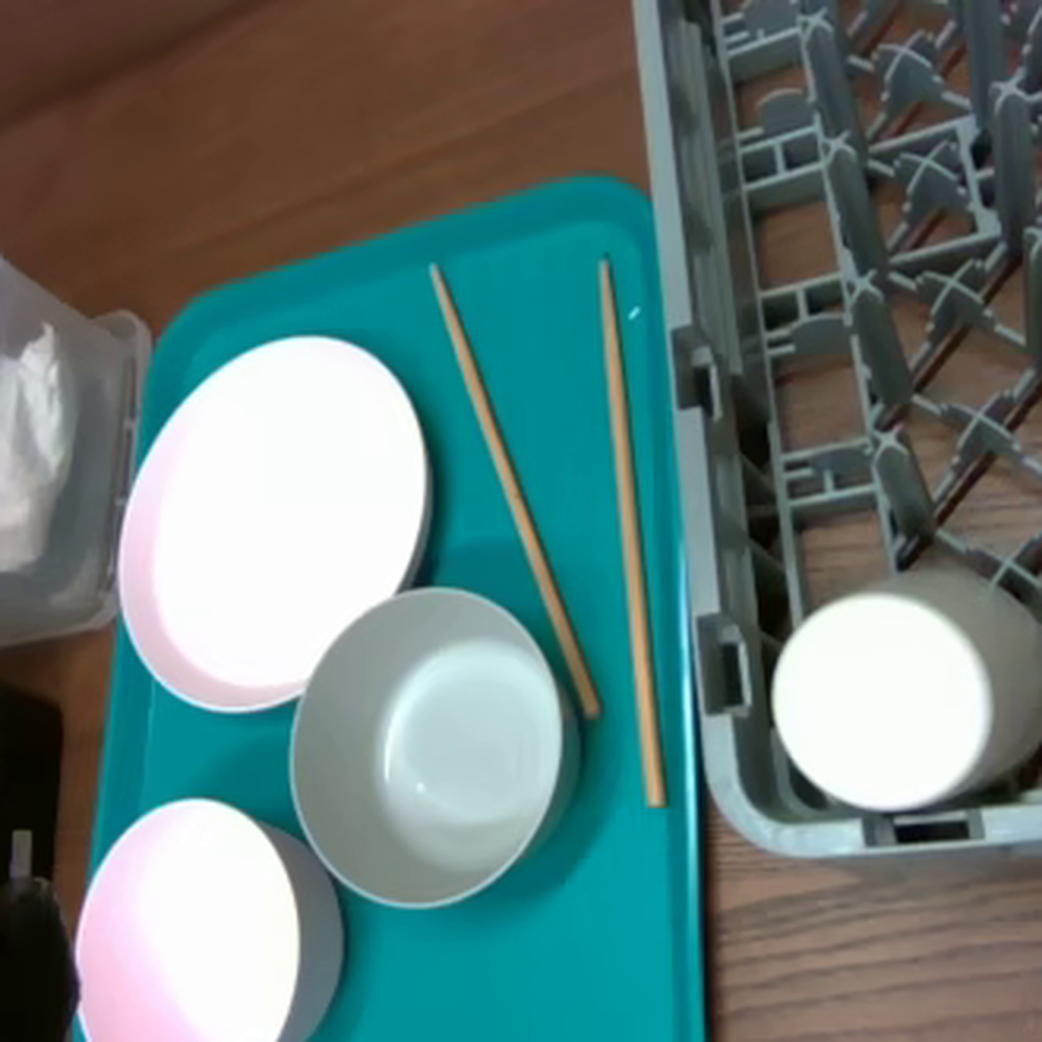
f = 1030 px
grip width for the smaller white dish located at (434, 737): 11.6 cm.
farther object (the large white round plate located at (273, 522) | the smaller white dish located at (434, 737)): The large white round plate.
